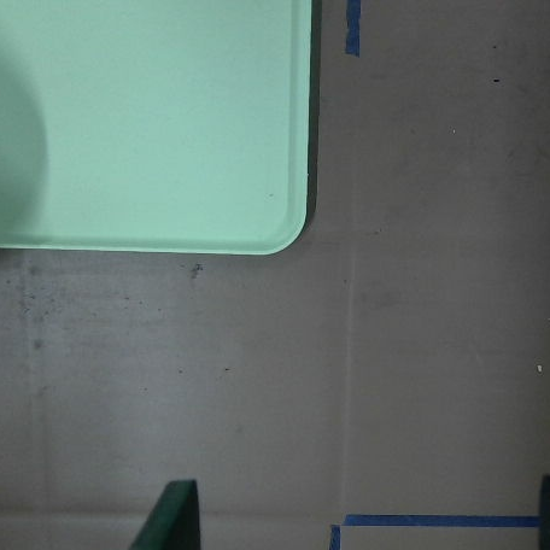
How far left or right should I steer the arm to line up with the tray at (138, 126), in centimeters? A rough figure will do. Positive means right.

-15

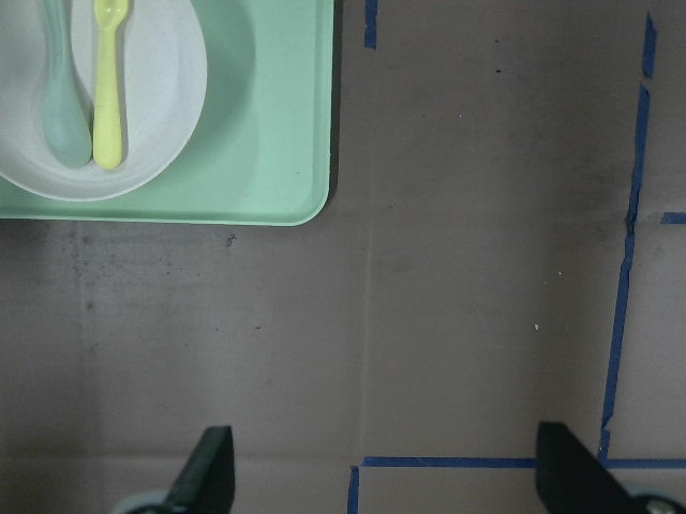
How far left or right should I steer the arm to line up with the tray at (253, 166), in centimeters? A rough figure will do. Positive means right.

-9

